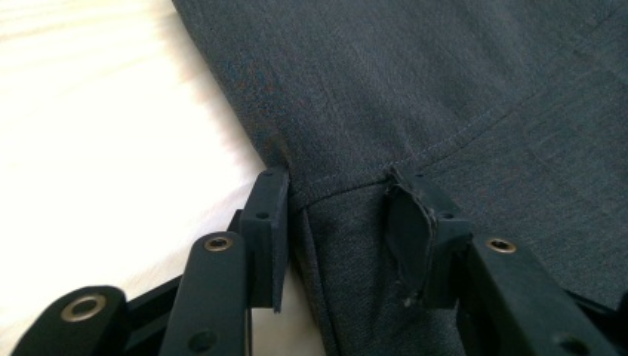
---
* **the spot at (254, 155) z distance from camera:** 116 millimetres
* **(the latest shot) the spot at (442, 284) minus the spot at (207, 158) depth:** -40 millimetres
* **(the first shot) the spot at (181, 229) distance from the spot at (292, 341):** 50 millimetres
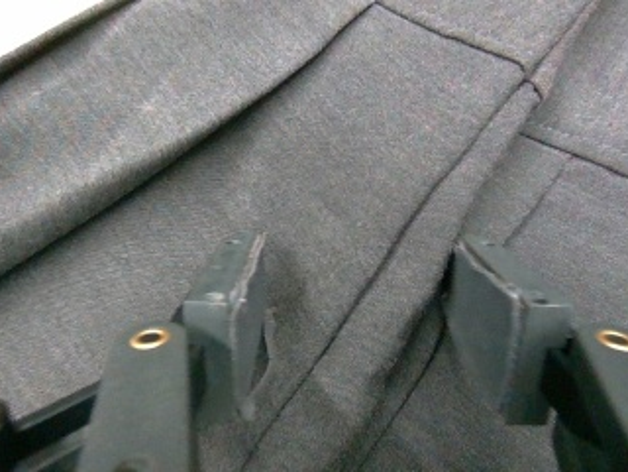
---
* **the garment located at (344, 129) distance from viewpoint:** 119 millimetres
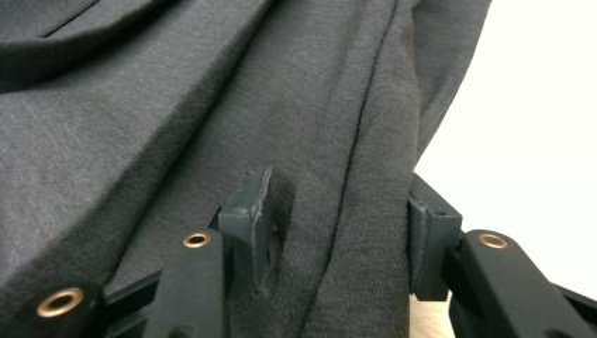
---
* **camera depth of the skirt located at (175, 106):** 116 millimetres
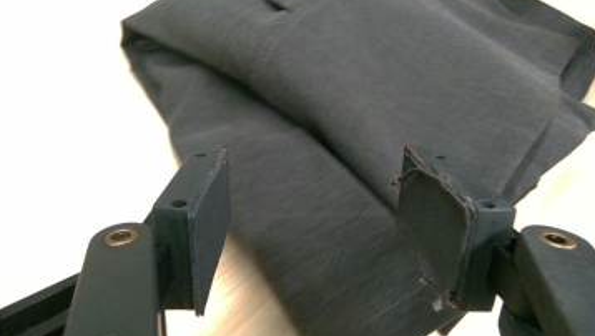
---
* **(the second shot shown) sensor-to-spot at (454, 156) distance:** 106 millimetres
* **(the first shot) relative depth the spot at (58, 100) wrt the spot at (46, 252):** 24 millimetres
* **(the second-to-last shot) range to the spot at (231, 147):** 123 millimetres
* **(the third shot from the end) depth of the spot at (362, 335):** 88 millimetres
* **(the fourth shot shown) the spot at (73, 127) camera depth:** 173 millimetres
